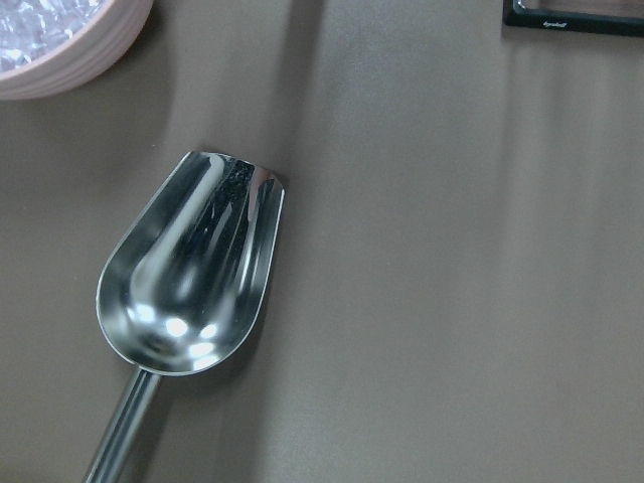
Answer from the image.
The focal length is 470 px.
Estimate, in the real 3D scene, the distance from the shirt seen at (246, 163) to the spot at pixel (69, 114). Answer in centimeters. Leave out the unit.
not in view
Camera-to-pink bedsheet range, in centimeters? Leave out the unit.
pink bedsheet not visible
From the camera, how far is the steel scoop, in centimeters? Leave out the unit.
29.8
